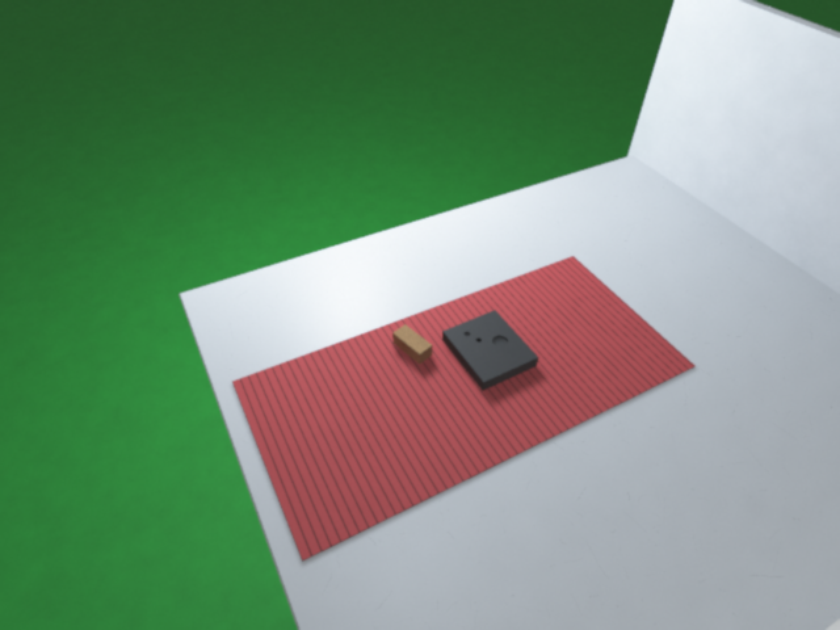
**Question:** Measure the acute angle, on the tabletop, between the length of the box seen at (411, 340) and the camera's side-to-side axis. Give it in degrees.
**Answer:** 46

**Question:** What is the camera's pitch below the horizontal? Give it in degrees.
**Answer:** 45

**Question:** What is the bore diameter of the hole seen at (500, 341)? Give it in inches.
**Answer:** 0.9

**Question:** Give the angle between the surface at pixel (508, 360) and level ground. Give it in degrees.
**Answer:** 0

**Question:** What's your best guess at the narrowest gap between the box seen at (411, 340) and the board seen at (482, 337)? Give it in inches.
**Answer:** 1.1

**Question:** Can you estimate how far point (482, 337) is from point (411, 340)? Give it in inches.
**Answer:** 3.9

